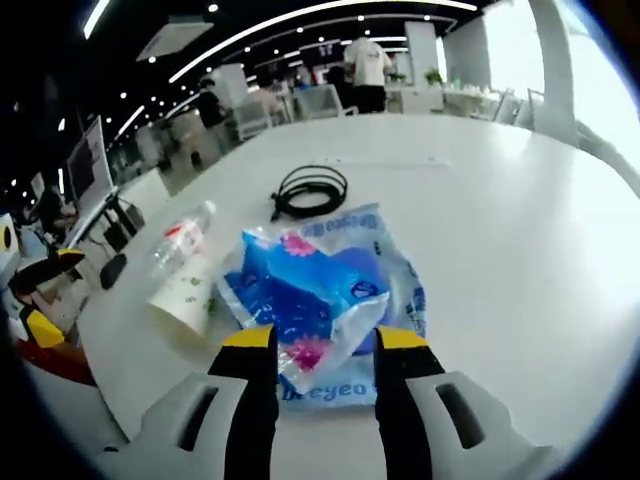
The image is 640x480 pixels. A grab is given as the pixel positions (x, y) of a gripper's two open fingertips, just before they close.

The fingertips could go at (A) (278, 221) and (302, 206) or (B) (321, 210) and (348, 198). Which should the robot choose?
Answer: A

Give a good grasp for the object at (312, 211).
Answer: [[322, 202], [349, 206]]

